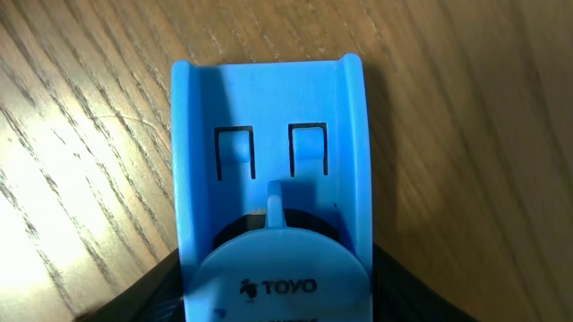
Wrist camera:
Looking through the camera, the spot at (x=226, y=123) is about 82 millimeters away.
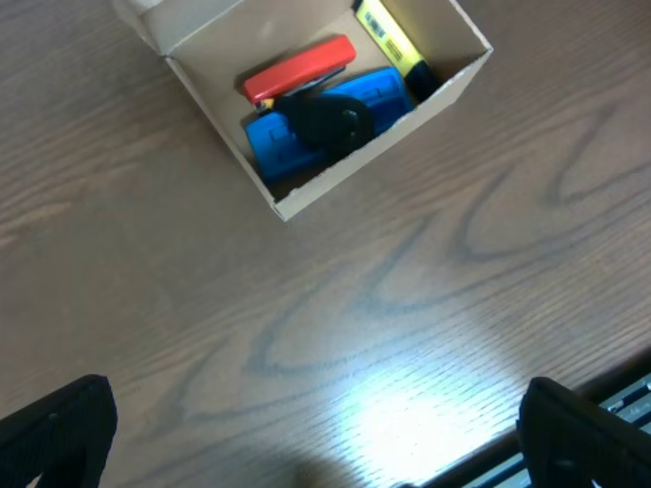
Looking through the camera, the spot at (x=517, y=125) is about 406 millimeters away.
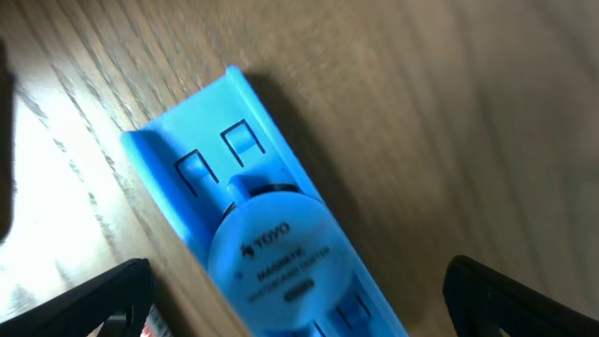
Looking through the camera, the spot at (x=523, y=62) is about 151 millimeters away.
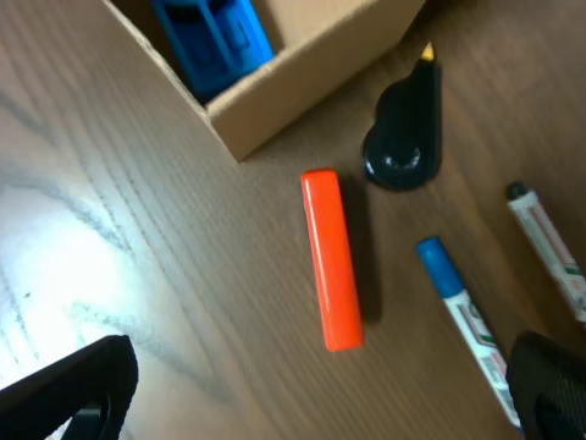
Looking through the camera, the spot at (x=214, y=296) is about 250 millimeters away.
